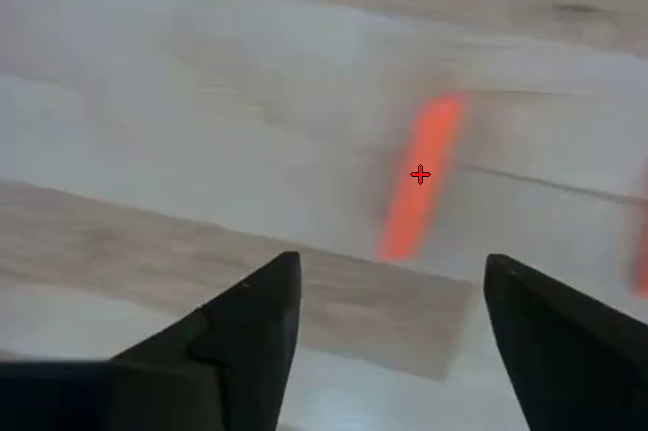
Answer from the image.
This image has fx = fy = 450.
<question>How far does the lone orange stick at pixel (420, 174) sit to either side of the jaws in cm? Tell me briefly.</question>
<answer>Should be 1.4 cm right.</answer>
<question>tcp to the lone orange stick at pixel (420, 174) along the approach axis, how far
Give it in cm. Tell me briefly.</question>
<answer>Approx. 5.4 cm.</answer>
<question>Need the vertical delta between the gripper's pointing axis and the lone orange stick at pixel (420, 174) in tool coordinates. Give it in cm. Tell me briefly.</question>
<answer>Just 0.6 cm up.</answer>
